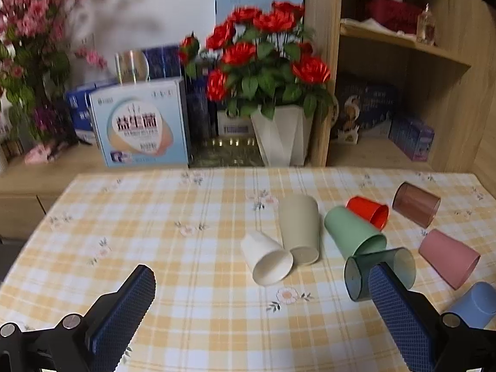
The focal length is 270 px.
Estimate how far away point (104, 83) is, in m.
0.816
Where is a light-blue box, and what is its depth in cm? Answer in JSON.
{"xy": [141, 121], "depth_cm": 65.9}
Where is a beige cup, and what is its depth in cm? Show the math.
Location: (299, 214)
Opposite edges: (297, 194), (302, 265)
Apparent size = sqrt((302 - 297)^2 + (265 - 194)^2) = 71 px
Real size: about 11.9 cm
Distance = focal length * real size / apparent size = 270 * 11.9 / 71 = 45.3 cm
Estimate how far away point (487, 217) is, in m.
0.496
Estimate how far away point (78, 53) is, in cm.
69.5
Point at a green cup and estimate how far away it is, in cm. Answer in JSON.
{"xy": [354, 236], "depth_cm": 38.2}
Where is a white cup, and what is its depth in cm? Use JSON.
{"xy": [268, 261], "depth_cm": 36.6}
